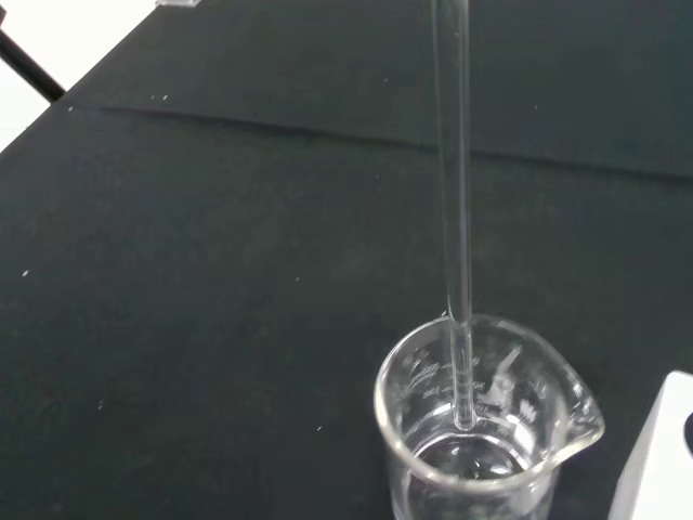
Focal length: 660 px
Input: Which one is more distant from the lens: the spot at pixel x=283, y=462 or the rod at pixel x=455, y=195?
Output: The rod at pixel x=455, y=195
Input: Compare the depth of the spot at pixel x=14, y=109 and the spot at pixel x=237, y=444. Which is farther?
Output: The spot at pixel x=14, y=109
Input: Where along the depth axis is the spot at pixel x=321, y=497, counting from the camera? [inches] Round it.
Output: 12 in
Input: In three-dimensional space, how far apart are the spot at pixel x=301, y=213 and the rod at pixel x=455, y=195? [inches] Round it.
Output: 4 in
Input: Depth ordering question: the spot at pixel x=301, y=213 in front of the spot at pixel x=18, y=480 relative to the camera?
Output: Nope
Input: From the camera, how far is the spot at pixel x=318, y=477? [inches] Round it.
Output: 12 in
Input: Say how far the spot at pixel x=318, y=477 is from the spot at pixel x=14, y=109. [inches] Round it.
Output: 17 in
